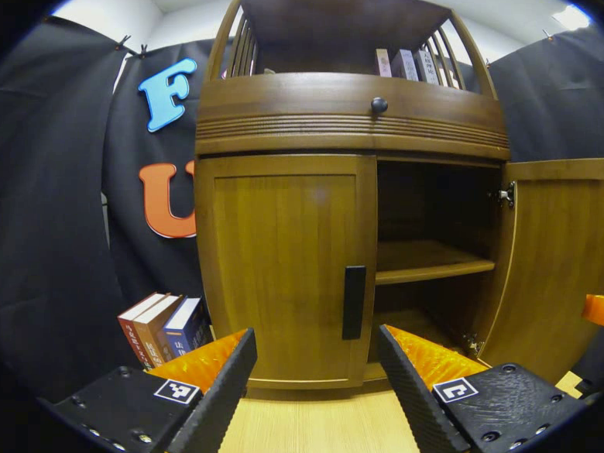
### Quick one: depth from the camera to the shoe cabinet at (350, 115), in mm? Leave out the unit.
321

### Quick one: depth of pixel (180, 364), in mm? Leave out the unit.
93

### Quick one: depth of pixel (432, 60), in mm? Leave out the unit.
474

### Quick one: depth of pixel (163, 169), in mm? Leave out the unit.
749

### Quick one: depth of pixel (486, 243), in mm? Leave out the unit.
397

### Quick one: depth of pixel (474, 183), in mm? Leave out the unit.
429

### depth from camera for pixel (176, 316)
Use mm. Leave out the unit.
415

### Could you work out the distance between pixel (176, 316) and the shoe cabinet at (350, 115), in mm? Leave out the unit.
506

